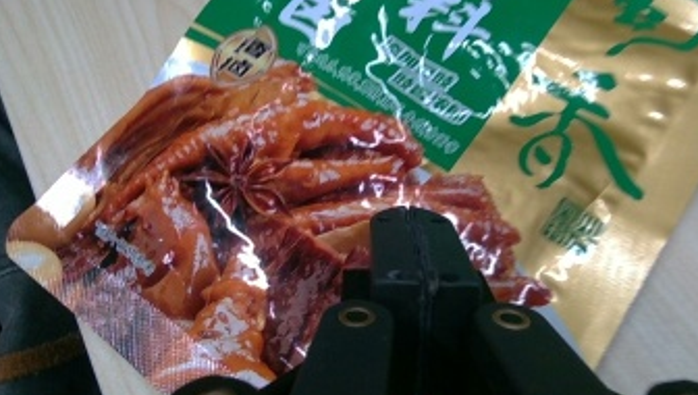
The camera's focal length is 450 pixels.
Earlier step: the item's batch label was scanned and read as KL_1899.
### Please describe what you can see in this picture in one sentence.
A shiny green and gold food packet with Chinese lettering and a picture of glossy braised meat and star anise lies on a pale wood-look surface, with black gripper fingers in front of it.

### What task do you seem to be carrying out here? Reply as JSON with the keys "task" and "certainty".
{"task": "reaching for or handling a food packet on a table", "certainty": "moderate"}

### Distance from point (455, 248) to the packet near (316, 159)? (in millimetres)
58 millimetres

### From the camera, how far is the packet near (316, 159)? (in millimetres)
131 millimetres

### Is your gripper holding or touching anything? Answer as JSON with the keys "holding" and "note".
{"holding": "unclear", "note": "the fingers look closed together over the item below, but no clear grip or contact can be seen"}

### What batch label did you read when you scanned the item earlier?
The batch label I read was KL_1899.

